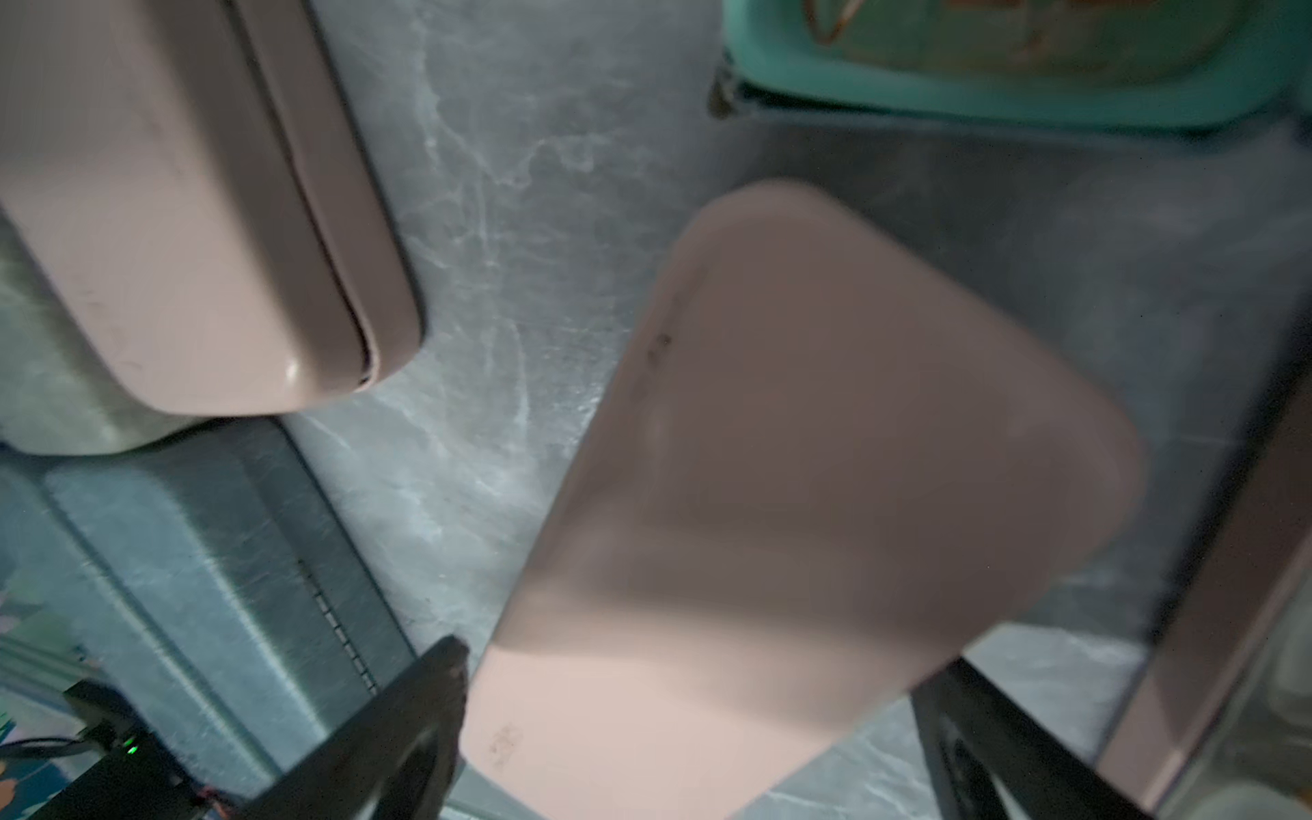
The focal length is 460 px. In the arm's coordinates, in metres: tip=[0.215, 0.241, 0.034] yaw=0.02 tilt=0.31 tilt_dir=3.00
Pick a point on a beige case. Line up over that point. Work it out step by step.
Beige case: at (188, 197)
Where the gripper would land: (672, 663)
Gap right in the picture ≈ -0.086 m
Gap up in the picture ≈ 0.083 m
Picture right, in the arm's axes = (cos(yaw), sin(yaw)) = (cos(0.02), sin(0.02)) = (1.000, 0.020)
Picture up, in the arm's axes = (-sin(yaw), cos(yaw)) = (-0.020, 1.000)
Move = gap right × picture right + gap up × picture up = -0.086 × (1.000, 0.020) + 0.083 × (-0.020, 1.000) = (-0.088, 0.081) m
New position = tip + move = (0.215, 0.241) + (-0.088, 0.081) = (0.127, 0.322) m
Length of the move = √((-0.088)² + 0.081²) = 0.120 m
Lined up before the move (within 0.02 m)? 0.120 ≥ 0.02, so no
